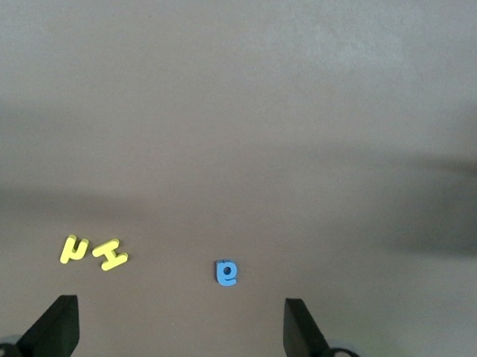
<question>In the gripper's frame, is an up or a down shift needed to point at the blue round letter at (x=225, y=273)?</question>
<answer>down</answer>
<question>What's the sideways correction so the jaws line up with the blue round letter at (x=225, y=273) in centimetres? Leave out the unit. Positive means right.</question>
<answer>+3.6</answer>
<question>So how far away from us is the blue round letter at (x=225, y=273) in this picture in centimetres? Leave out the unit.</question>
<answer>42.3</answer>
